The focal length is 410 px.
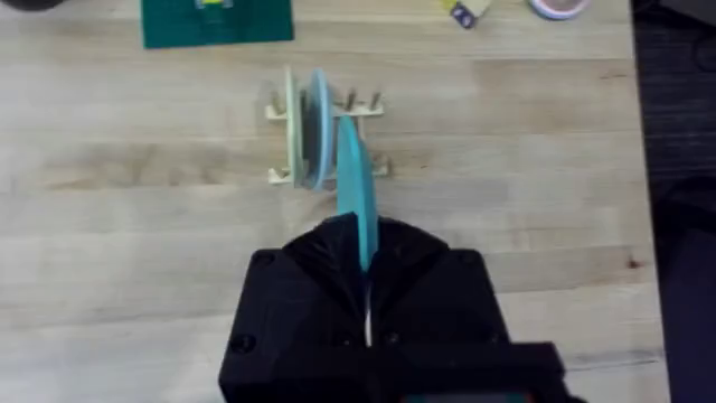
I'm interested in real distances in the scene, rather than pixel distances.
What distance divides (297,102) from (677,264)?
97.3cm

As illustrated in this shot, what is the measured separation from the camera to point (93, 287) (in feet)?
1.360

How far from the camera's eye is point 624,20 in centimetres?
51.7

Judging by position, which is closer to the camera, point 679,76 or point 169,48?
point 169,48

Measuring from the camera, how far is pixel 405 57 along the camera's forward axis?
18.78 inches

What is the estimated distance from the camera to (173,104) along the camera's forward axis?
44.0 centimetres

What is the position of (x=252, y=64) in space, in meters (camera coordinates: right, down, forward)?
(-0.123, -0.146, 0.454)

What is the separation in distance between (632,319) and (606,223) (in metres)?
0.117

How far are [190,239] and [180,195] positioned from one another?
0.048 meters

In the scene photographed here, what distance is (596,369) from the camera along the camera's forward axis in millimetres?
472

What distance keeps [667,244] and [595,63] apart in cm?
64.4

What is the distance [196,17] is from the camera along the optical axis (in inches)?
17.63

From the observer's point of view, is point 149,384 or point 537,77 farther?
point 537,77

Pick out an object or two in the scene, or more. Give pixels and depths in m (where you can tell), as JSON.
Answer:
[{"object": "blue plate", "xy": [319, 124], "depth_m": 0.353}, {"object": "cream plate", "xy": [293, 125], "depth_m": 0.336}, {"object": "dish rack", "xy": [347, 111]}]

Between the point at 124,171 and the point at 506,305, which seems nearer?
the point at 124,171

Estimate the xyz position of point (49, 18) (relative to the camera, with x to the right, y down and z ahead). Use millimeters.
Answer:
(-332, -188, 433)

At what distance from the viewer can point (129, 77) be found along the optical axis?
1.434ft

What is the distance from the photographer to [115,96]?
1.423ft
